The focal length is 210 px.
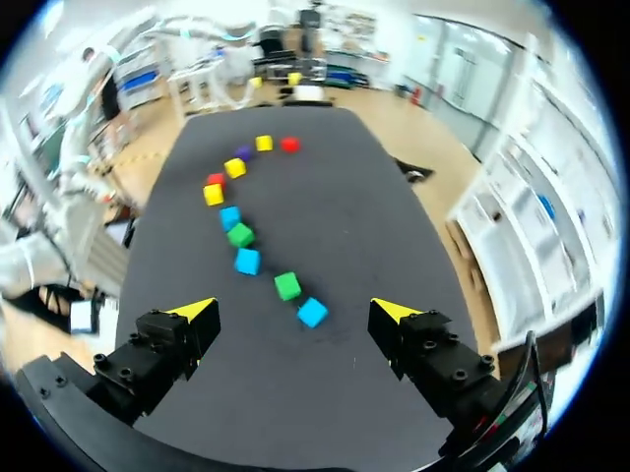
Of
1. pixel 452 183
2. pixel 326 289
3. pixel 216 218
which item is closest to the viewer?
pixel 326 289

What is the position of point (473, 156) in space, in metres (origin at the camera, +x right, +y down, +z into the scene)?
(2.951, -1.235, 2.477)

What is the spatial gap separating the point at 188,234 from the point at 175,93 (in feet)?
7.681

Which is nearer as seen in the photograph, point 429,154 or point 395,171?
point 395,171

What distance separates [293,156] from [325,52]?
392.0 cm

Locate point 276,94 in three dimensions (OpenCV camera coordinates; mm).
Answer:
(-397, -2122, 2782)

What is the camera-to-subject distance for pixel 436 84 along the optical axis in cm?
283.0

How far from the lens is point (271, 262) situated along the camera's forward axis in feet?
1.146

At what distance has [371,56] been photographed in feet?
10.239

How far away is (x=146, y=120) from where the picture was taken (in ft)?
7.580

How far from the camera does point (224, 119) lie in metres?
0.650

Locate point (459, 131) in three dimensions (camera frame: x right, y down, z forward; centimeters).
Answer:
(297.2, -184.3, 274.7)

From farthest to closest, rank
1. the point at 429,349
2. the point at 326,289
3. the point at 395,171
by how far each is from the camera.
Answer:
the point at 395,171
the point at 326,289
the point at 429,349

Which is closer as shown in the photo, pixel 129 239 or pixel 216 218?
pixel 216 218

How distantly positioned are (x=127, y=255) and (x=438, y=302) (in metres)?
0.970

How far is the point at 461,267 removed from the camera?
3.957 ft

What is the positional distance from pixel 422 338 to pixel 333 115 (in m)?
0.807

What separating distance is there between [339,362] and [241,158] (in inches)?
19.25

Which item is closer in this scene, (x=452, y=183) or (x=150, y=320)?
(x=150, y=320)

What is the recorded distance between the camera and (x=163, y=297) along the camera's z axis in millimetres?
287

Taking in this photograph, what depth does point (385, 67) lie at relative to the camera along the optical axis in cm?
340.6

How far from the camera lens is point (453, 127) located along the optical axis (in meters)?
2.877

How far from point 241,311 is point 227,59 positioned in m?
4.283
